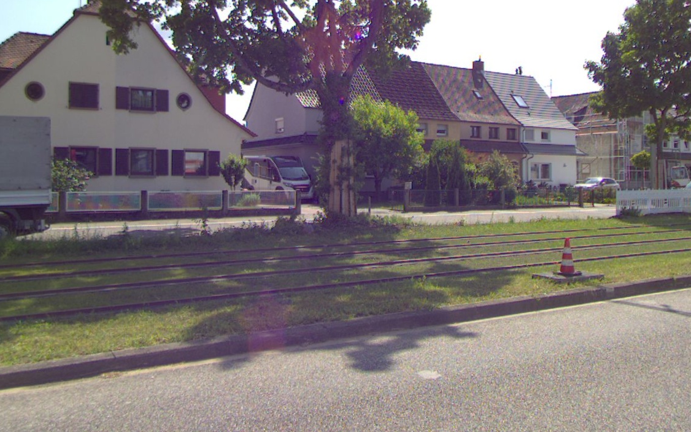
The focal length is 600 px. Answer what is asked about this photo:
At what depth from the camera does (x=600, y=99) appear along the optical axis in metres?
27.8

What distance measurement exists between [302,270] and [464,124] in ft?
121

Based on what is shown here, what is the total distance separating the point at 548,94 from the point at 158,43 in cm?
4588

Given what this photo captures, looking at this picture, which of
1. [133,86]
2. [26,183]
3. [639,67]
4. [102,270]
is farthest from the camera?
[133,86]

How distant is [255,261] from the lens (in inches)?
423

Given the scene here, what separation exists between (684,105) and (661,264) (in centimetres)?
2114

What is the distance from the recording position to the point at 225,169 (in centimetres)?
2844

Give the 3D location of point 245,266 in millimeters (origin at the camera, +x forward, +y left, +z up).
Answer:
(9996, 1653, -785)

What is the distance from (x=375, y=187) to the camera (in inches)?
1443

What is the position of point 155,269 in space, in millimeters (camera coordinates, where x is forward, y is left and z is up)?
(9937, 3130, -831)

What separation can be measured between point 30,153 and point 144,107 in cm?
1534

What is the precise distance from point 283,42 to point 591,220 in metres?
11.4

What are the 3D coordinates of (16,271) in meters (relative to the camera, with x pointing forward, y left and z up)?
(9.18, 5.05, -0.82)

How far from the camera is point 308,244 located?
13429 mm

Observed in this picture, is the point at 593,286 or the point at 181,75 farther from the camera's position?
the point at 181,75

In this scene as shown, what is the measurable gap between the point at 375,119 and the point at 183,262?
2474 cm

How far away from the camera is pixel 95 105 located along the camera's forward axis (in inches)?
1048

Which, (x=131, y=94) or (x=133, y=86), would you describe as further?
(x=131, y=94)

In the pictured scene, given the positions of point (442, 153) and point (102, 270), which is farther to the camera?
point (442, 153)

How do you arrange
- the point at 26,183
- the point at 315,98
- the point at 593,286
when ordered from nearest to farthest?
1. the point at 593,286
2. the point at 26,183
3. the point at 315,98

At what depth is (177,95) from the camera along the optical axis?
30234 millimetres

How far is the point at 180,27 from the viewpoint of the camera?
1664 centimetres

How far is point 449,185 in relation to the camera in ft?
101
